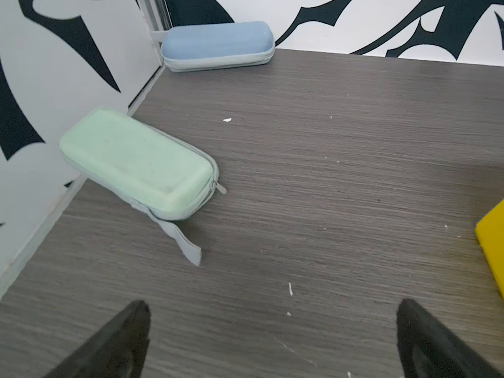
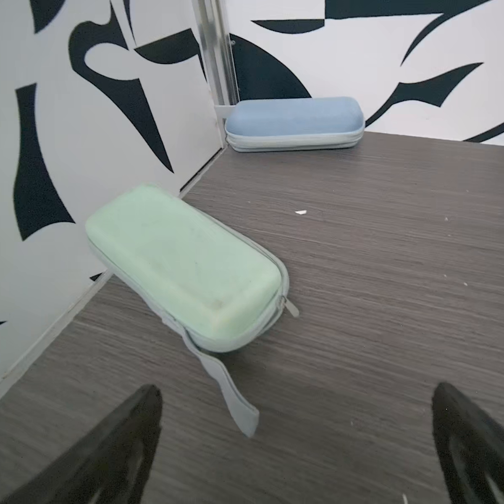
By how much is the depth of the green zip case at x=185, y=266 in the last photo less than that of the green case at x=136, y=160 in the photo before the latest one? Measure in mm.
63 mm

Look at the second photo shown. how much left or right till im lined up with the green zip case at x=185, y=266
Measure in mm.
Left by 66 mm

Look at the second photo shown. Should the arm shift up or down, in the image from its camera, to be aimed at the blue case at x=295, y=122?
Up

